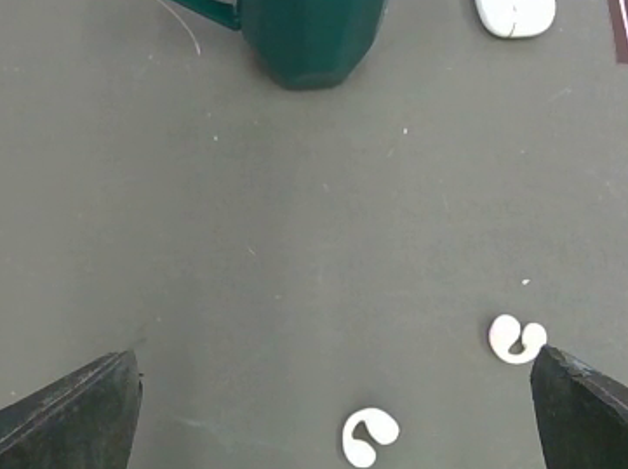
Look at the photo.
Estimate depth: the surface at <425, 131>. Approx. 38.6 cm
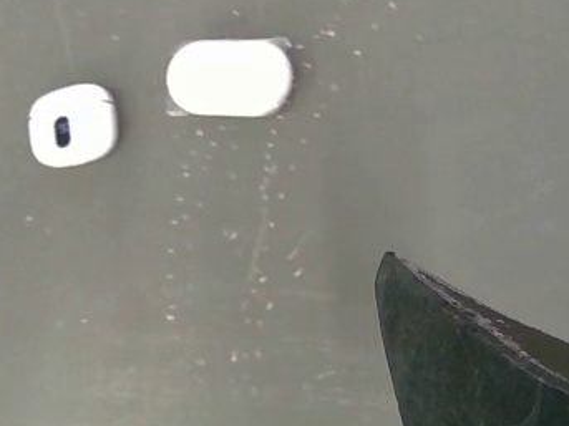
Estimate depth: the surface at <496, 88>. Approx. 31.7 cm
